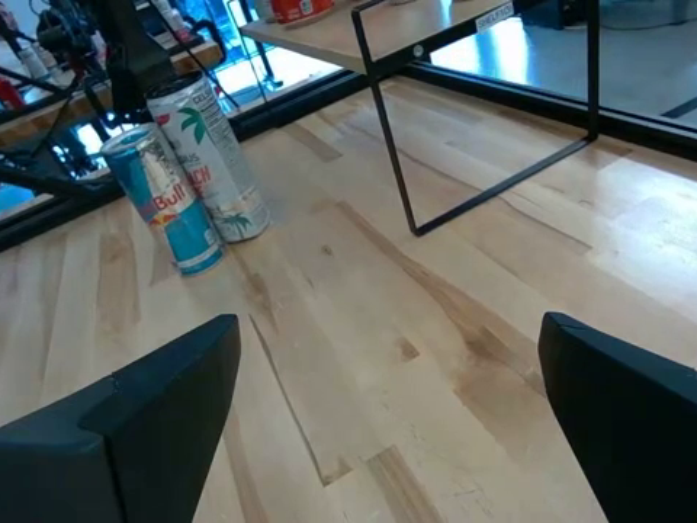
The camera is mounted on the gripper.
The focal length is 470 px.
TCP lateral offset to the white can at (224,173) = left by 5in
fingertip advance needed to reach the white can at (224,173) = 14in
